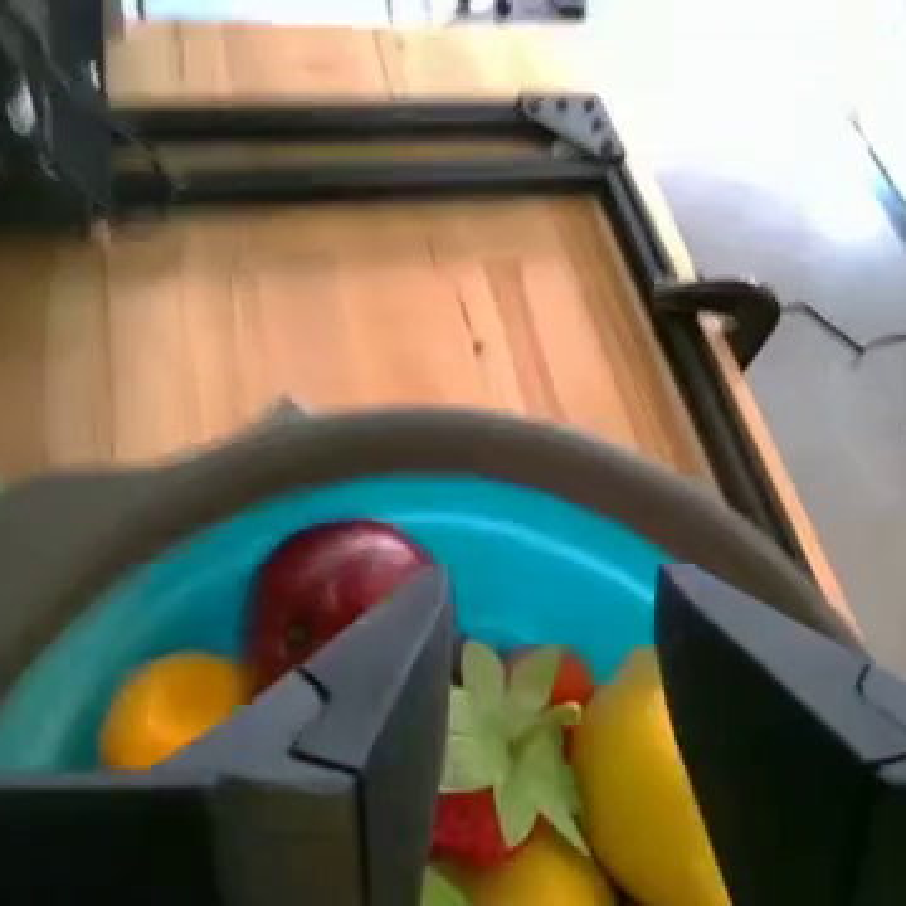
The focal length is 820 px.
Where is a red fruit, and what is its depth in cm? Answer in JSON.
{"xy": [335, 567], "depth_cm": 15.9}
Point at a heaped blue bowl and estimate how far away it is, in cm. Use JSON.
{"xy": [554, 570], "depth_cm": 19.4}
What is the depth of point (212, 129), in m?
0.488
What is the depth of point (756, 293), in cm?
48.0
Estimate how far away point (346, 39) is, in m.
0.566
